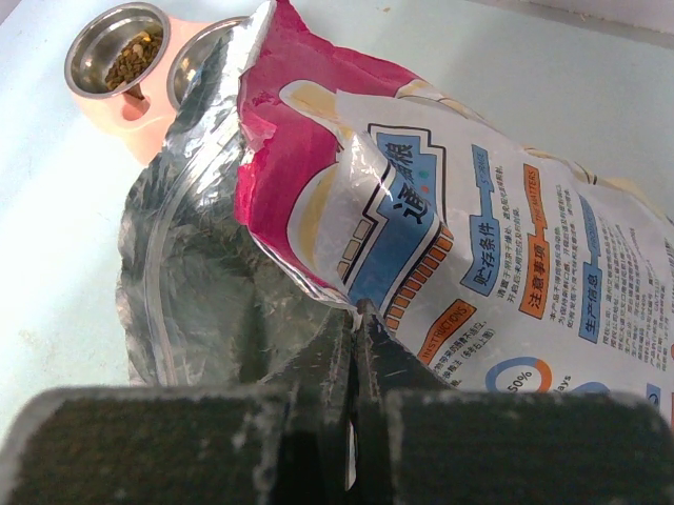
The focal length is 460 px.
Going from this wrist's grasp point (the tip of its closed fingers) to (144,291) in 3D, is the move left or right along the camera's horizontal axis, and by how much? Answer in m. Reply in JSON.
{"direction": "left", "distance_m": 0.083}

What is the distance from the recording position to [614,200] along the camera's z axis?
0.729 ft

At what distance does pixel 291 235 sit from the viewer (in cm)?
13.6

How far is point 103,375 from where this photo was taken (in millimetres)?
441

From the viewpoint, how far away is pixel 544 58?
0.435m

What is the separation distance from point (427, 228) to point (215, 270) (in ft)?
0.298

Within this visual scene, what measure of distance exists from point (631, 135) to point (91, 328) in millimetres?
542

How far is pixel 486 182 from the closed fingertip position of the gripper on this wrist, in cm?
7.1

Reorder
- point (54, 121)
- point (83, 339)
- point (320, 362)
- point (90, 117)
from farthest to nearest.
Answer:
point (54, 121), point (90, 117), point (83, 339), point (320, 362)

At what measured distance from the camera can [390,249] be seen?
0.478 feet

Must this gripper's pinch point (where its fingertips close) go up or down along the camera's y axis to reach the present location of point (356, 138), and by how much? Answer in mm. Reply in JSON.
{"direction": "up", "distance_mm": 53}

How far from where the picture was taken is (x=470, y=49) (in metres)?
0.460

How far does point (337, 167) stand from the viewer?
13.8 centimetres

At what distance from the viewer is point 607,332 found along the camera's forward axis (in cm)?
17.8

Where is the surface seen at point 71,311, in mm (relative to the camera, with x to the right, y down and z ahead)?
(-273, 61, 475)

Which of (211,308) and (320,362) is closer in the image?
(320,362)

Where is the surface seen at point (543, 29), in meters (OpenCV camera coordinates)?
(0.209, -0.225, 0.446)

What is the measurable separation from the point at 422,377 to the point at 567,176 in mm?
163

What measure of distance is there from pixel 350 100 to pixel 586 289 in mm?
119

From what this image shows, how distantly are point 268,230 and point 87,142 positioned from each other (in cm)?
51.9

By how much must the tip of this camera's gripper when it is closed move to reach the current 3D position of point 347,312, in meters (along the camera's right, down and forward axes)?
(-0.003, -0.001, -0.019)

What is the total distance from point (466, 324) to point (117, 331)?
39.6 centimetres

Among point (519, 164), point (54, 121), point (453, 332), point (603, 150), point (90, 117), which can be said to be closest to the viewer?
point (453, 332)

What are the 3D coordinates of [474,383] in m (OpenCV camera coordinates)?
(0.051, 0.048, 0.164)

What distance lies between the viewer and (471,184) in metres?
0.165

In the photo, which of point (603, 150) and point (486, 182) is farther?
point (603, 150)

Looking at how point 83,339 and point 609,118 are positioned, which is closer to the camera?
point 609,118
